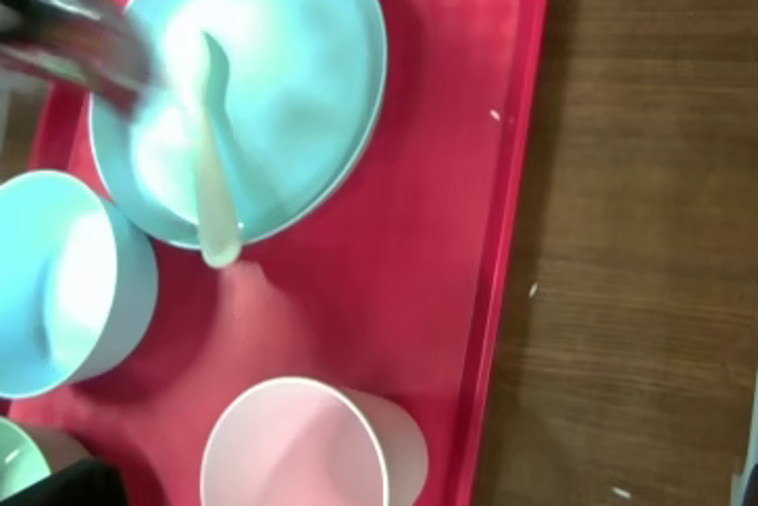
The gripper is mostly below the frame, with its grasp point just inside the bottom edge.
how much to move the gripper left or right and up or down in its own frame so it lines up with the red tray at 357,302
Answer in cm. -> left: 3.6 cm, then down: 9.5 cm
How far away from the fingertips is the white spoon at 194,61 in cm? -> 35.0 cm
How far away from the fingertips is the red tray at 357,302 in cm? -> 24.6 cm
